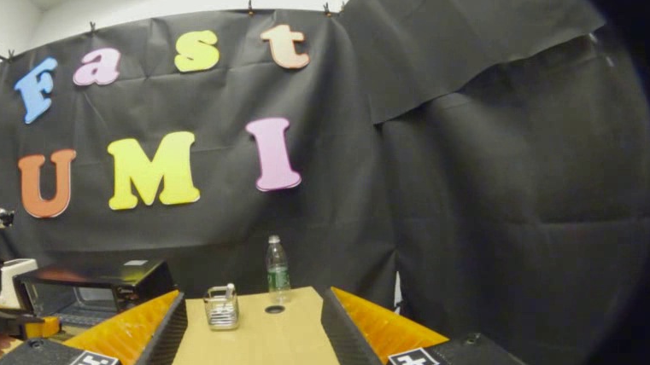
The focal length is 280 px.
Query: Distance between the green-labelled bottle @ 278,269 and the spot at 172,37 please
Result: Approximately 123.7 cm.
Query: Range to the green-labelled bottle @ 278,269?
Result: Approximately 75.0 cm.
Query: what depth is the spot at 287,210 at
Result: Approximately 100.3 cm.
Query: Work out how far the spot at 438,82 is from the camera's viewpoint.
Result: Approximately 78.7 cm.
